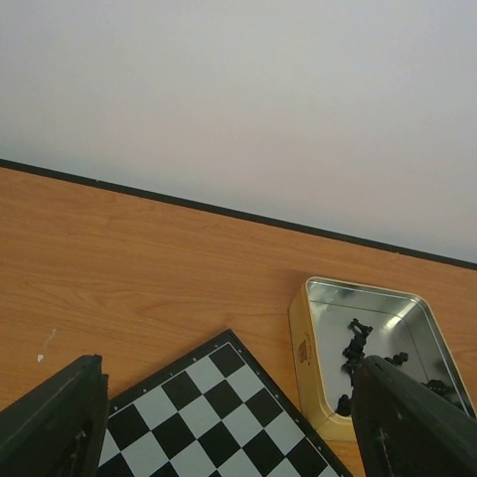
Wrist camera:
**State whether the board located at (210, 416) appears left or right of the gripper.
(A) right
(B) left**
(B)

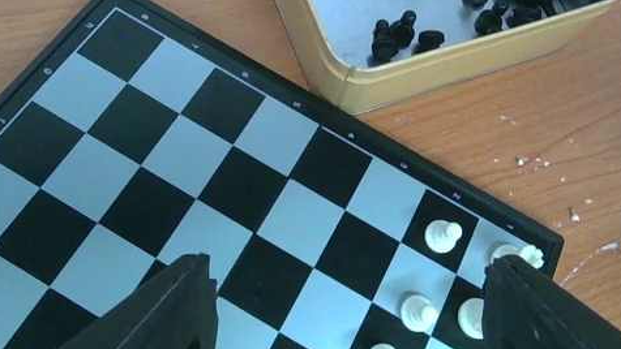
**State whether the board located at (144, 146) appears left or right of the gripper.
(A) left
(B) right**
(A)

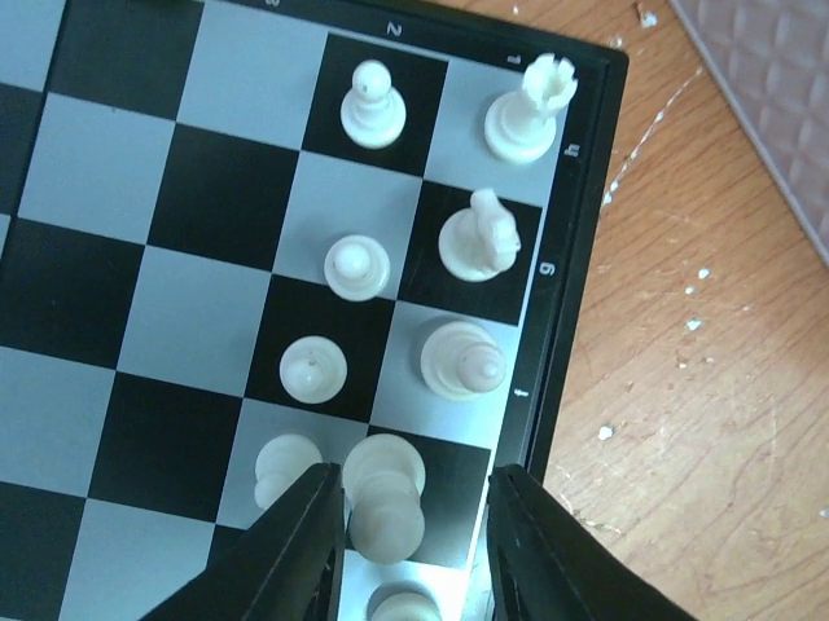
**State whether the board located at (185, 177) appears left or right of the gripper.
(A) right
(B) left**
(B)

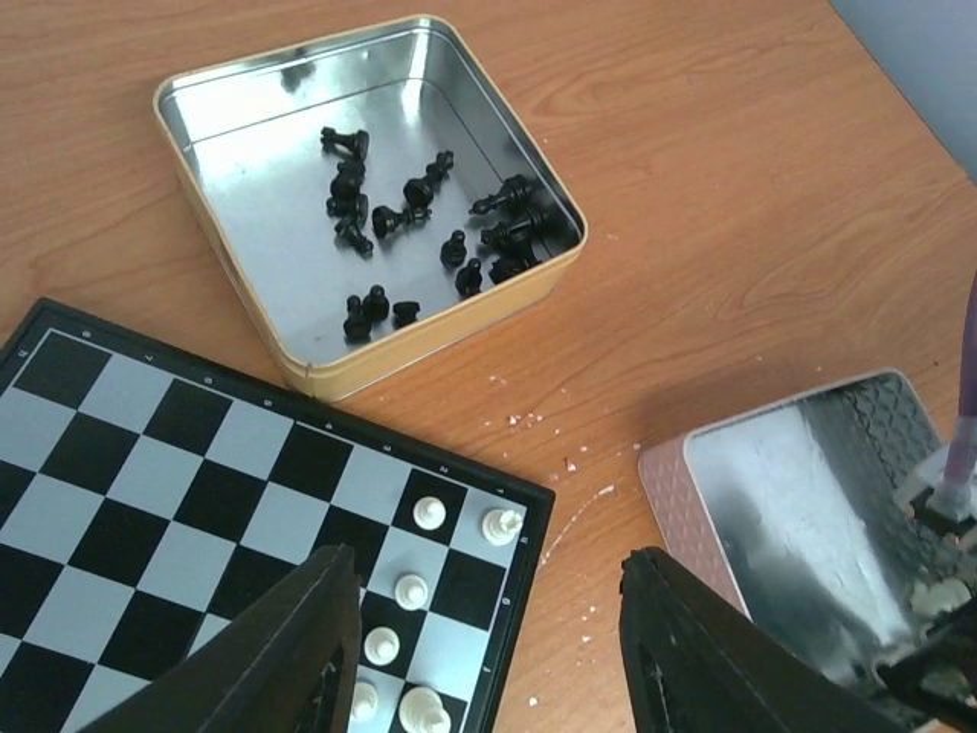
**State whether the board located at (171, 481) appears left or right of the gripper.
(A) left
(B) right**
(A)

